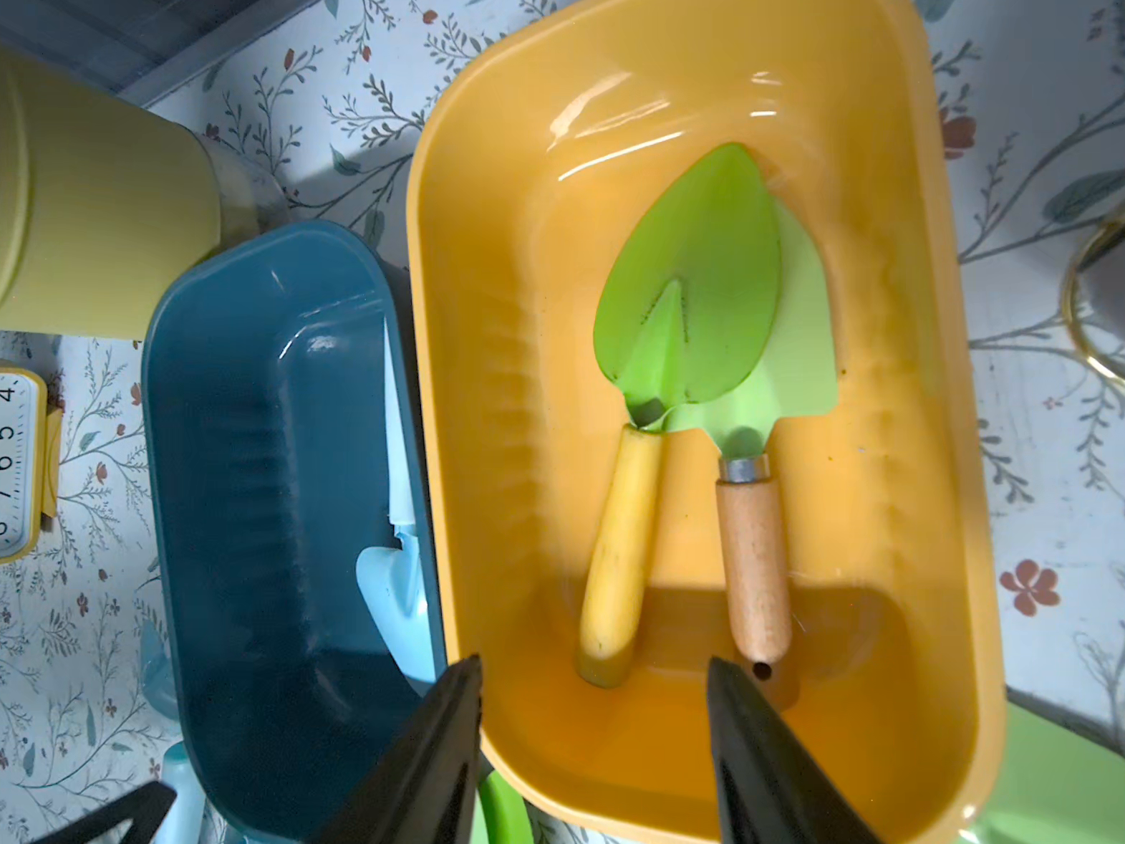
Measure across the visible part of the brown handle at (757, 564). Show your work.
True size: about 2.2 cm
Opposite edges: (724, 568), (786, 562)
Size in the image = sqrt((786 - 724)^2 + (568 - 562)^2) = 62 px
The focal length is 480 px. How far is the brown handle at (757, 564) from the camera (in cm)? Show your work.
Distance from the camera = focal length * true size / size in the image = 480 * 2.2 / 62 = 17.0 cm
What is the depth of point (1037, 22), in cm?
16.3
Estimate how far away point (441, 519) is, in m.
0.17
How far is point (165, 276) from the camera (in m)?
0.23
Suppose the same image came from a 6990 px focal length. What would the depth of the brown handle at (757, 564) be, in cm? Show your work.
Distance from the camera = focal length * true size / size in the image = 6990 * 2.2 / 62 = 248.0 cm
